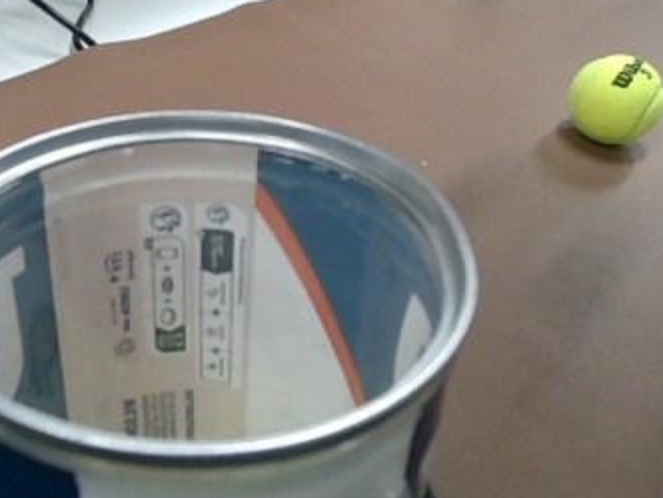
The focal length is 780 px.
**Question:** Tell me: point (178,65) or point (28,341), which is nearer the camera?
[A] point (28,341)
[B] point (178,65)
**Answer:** A

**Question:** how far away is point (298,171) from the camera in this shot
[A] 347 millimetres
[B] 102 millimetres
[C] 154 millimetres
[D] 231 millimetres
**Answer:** C

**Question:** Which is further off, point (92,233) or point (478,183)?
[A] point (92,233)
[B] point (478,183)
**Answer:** B

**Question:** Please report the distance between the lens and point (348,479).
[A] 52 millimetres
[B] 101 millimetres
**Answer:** B

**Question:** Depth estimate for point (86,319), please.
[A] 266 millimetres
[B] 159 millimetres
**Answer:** B

